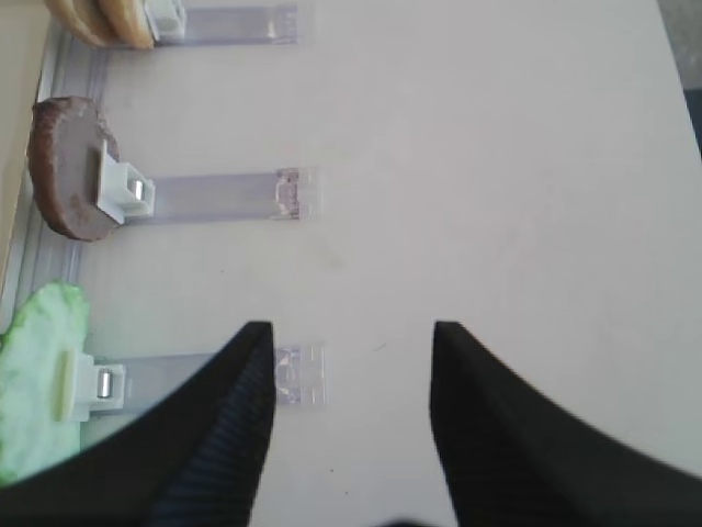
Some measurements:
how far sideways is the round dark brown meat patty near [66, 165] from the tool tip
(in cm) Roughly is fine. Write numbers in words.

sixteen centimetres left

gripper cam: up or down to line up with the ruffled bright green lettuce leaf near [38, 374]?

down

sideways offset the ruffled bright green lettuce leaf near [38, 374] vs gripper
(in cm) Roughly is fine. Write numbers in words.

sixteen centimetres left

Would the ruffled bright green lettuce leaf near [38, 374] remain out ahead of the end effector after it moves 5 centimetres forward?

yes

